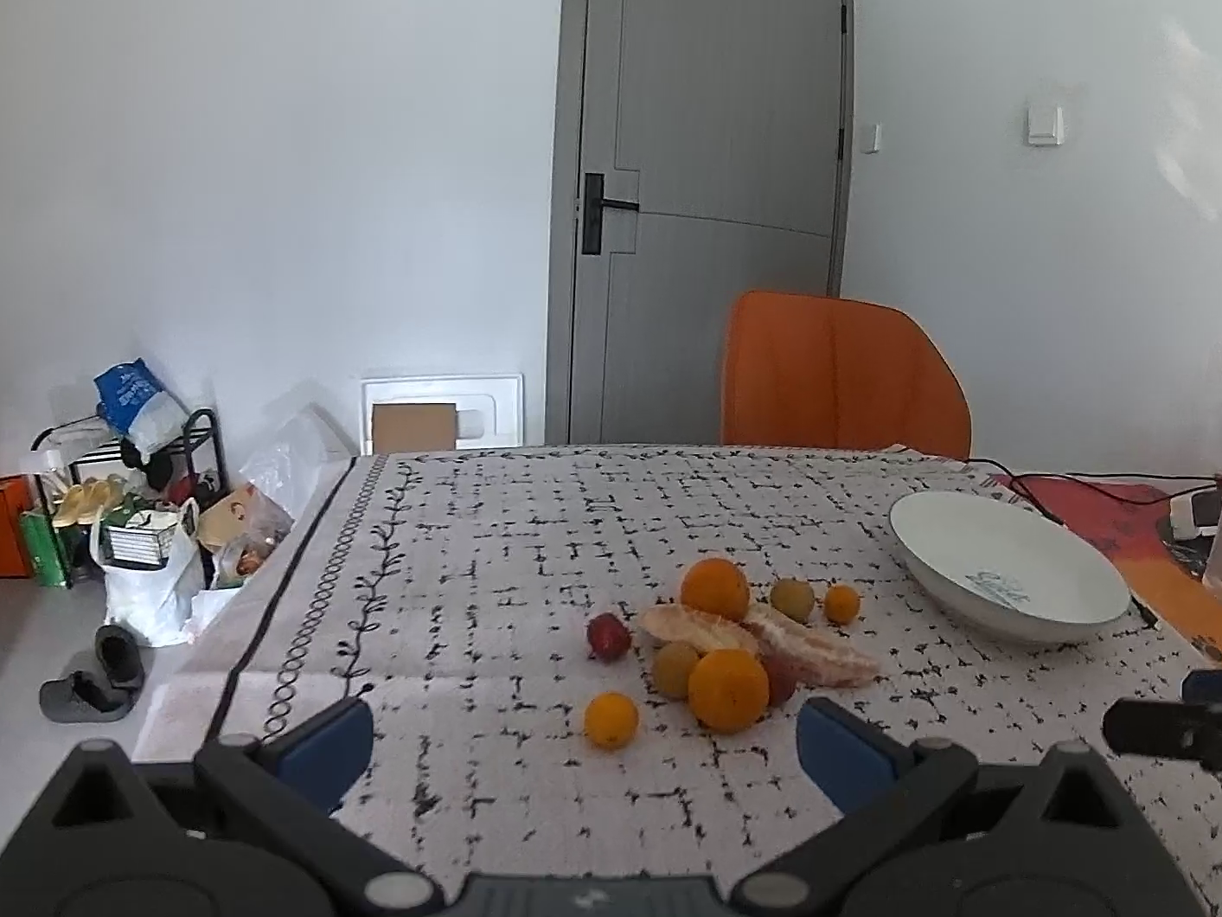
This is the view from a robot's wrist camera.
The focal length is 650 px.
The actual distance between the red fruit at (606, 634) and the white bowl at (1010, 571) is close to 35.0 cm.
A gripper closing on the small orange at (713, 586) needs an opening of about 4.0 cm.
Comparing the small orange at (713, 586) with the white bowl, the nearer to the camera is the small orange.
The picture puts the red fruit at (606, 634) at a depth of 34.0 cm.
